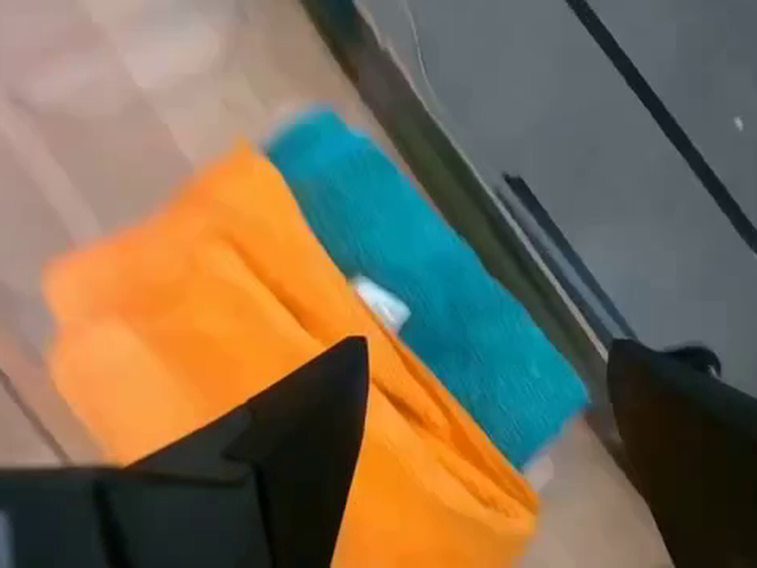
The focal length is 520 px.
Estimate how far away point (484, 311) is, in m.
0.193
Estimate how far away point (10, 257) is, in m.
0.214
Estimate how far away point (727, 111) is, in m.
1.328
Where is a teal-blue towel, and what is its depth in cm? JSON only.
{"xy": [415, 314], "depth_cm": 18.4}
